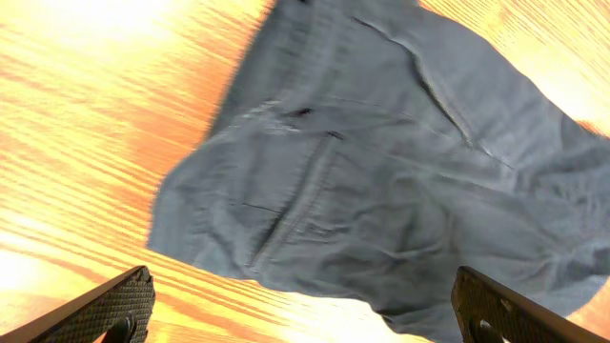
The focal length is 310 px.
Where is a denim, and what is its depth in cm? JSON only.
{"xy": [391, 167], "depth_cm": 25.4}
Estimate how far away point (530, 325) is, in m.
0.06
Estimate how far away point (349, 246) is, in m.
0.29
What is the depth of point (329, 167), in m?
0.24
